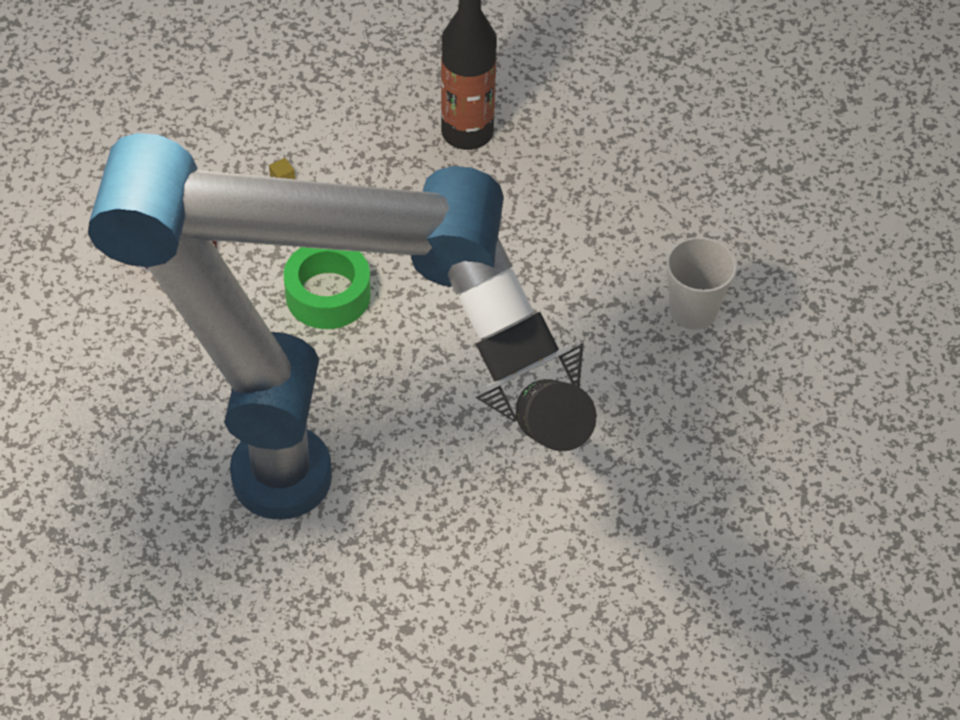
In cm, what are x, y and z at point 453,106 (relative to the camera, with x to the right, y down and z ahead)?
(-3.7, -35.4, 289.2)

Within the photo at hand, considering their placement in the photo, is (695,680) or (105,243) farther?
(695,680)

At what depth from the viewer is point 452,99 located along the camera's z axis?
288.2 centimetres

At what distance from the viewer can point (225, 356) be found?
2.36m

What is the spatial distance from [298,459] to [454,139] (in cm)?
61.9

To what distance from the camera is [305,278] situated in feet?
9.20

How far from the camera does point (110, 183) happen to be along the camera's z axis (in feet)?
7.12

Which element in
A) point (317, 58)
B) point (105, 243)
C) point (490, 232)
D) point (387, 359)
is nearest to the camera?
point (105, 243)

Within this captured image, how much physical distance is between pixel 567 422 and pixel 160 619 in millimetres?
588

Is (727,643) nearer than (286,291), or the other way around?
(727,643)

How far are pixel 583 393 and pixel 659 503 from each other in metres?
0.38

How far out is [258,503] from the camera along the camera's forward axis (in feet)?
8.43

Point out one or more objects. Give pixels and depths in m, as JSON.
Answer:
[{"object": "block", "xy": [282, 169], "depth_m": 2.895}, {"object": "bottle", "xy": [556, 414], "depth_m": 2.278}]

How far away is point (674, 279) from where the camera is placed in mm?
2699

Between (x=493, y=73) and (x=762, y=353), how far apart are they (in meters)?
0.54

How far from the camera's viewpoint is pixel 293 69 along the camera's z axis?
3.04 meters

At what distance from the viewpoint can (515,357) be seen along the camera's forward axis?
7.911 feet

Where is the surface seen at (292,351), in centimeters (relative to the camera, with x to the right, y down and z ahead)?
(-22.2, -1.0, 245.3)
